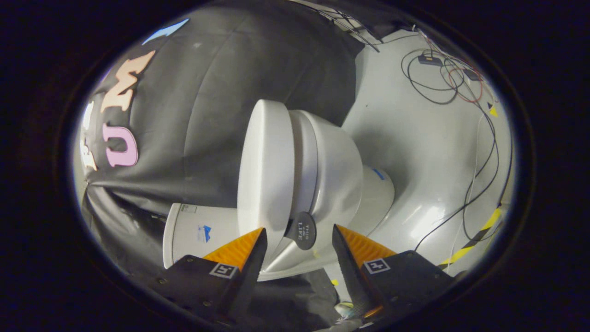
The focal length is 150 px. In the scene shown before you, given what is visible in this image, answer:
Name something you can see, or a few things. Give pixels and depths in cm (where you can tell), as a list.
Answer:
- toilet lid (267,170)
- tank (195,230): 38.8 cm

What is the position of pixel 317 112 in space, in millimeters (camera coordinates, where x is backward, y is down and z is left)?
(-645, -316, -86)

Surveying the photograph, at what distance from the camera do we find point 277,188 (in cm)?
14.8

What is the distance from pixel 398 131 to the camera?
0.423 m

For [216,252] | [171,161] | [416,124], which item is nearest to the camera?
[216,252]

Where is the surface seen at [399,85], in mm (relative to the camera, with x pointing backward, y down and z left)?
(-390, -381, -389)

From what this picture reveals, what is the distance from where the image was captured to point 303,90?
553 millimetres

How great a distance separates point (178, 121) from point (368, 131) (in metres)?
0.809

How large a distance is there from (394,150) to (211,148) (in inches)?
29.50

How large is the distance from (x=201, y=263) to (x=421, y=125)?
1.903 ft

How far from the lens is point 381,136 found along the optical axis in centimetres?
48.4

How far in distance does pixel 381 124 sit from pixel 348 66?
39.9cm

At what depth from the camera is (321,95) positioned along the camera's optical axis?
0.590 metres

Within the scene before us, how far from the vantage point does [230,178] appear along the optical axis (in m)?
0.757

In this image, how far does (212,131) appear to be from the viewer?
559 mm

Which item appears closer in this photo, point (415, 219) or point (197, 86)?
point (415, 219)

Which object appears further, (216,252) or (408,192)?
(408,192)

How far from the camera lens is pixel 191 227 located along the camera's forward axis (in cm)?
38.9
